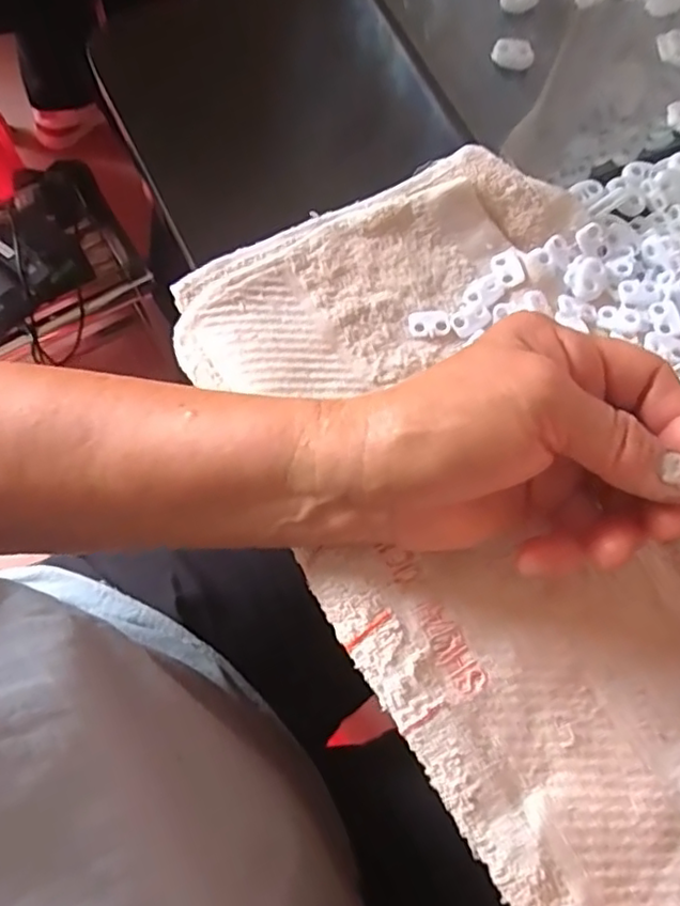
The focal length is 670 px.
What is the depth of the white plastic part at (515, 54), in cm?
36.2
